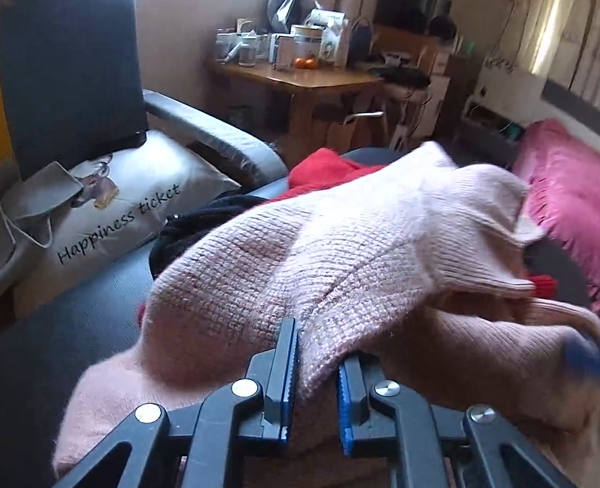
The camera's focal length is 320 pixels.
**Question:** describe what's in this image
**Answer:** A two-jaw gripper is at a pale pink knitted garment piled with red and dark clothes on a dark seat, in a room with a printed cushion and a cluttered wooden table.

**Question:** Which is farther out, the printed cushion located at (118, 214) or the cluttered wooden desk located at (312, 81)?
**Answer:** the cluttered wooden desk

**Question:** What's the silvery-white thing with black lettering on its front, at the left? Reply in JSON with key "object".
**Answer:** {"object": "cushion"}

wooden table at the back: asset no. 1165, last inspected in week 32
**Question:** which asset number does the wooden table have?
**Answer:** The wooden table's asset number is 1165.

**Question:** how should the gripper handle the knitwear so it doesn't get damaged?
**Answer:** Pinch a thick fold gently, don't snag

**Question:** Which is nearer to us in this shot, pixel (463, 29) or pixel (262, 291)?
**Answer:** pixel (262, 291)

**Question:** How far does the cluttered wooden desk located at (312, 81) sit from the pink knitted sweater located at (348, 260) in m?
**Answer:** about 1.021 m

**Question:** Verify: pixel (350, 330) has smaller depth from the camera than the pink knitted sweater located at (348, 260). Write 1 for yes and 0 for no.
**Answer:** 1

